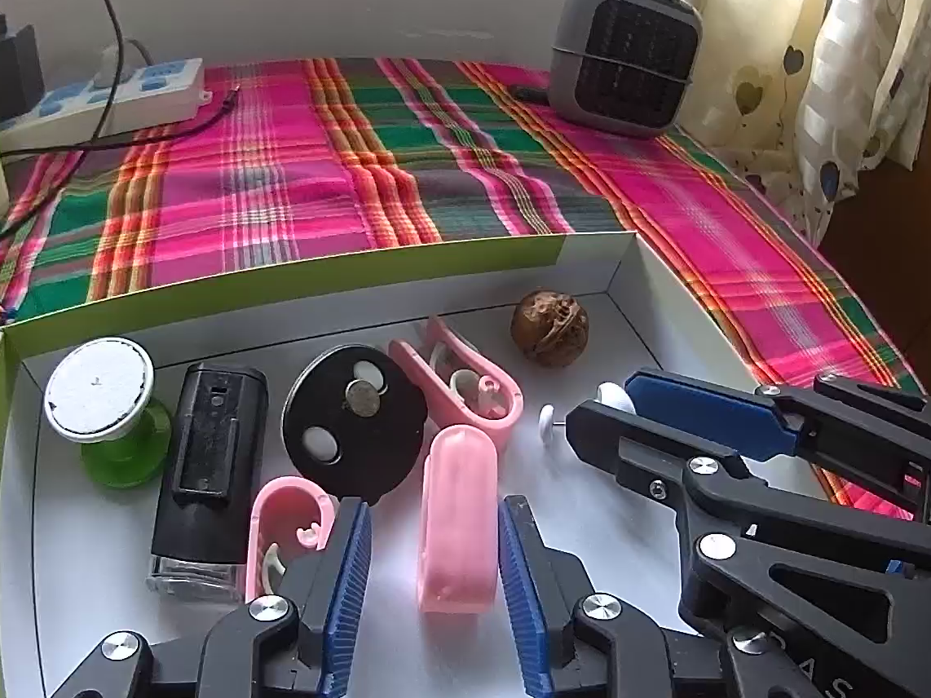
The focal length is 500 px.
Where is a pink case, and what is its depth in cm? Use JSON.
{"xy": [456, 523], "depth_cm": 11.7}
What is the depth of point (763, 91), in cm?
48.2
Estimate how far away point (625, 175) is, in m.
0.305
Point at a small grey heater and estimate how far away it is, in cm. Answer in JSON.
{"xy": [624, 41], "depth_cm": 28.8}
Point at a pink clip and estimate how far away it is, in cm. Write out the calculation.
Pixel: (465, 390)
Endpoints: (400, 339), (510, 431)
Apparent span = sqrt((510 - 400)**2 + (431 - 339)**2) = 143 px
Physical span ~ 4.4 cm
Depth = focal length * physical span / apparent span = 500 * 4.4 / 143 = 15.4 cm
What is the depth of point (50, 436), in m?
0.132
